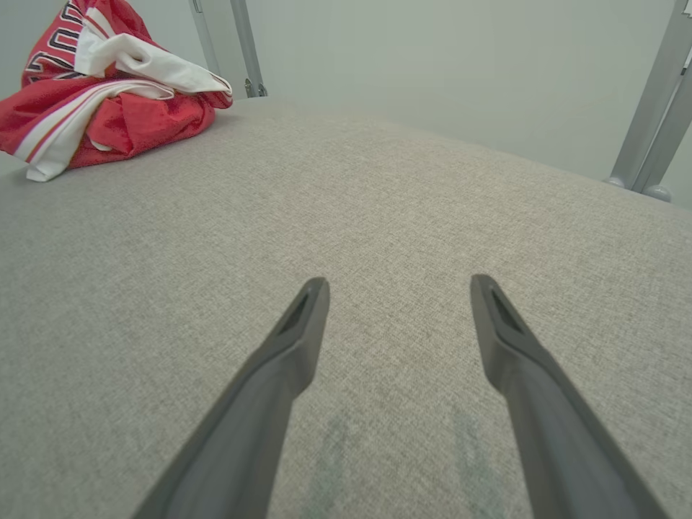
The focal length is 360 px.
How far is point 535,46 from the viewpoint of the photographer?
51.6cm

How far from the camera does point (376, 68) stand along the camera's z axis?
757mm

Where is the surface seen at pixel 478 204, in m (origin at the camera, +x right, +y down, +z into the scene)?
(0.097, -0.040, 0.250)

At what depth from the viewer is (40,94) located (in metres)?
0.346

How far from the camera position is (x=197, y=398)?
163mm

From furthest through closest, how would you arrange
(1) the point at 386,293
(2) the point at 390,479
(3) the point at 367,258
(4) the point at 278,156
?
(4) the point at 278,156, (3) the point at 367,258, (1) the point at 386,293, (2) the point at 390,479

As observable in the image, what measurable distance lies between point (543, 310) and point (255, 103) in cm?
47.6

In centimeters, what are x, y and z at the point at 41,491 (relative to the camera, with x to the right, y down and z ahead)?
(-12.1, 9.2, 14.8)

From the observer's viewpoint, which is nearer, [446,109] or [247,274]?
[247,274]

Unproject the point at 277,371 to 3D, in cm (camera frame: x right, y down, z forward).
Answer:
(-1.4, 2.4, 7.7)

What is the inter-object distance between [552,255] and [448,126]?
0.573 m

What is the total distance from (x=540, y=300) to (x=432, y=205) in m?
0.108

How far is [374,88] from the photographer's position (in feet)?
2.591

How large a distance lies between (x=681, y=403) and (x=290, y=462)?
0.158 metres

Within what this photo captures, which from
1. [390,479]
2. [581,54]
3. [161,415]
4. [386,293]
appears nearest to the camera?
[390,479]

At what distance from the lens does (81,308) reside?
21.9cm

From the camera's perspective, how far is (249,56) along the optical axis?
104.4cm

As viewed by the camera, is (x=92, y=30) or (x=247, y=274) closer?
(x=247, y=274)

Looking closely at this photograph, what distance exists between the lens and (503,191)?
0.872 feet

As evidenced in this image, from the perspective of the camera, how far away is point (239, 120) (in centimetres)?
44.6

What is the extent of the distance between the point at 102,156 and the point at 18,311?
201 mm

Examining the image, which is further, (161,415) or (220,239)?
(220,239)

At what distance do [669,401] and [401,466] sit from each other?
0.369ft
